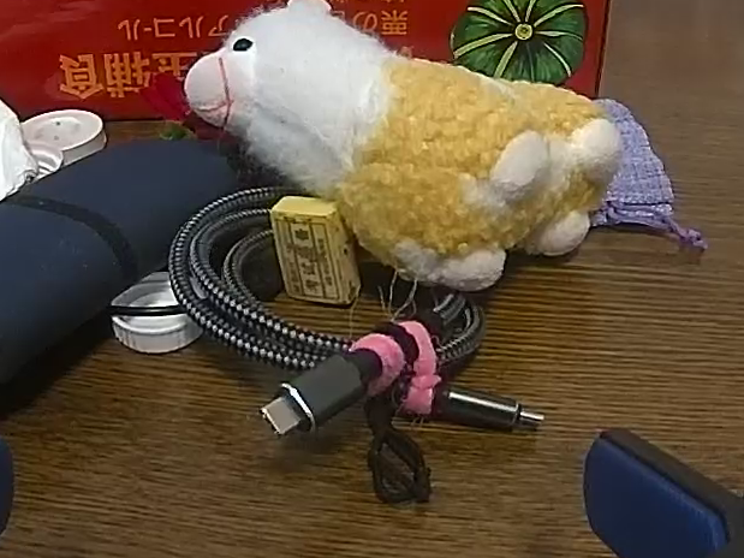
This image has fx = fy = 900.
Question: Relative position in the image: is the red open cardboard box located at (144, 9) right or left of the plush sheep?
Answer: left

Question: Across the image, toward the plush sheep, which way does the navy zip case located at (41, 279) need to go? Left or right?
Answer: right

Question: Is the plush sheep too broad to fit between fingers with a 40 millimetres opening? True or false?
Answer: true

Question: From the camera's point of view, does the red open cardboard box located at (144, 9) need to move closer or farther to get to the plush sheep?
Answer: closer

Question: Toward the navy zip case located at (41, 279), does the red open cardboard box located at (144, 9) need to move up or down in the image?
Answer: down

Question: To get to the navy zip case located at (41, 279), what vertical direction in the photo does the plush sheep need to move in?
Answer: down

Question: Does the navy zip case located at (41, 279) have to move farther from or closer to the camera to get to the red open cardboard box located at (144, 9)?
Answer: farther

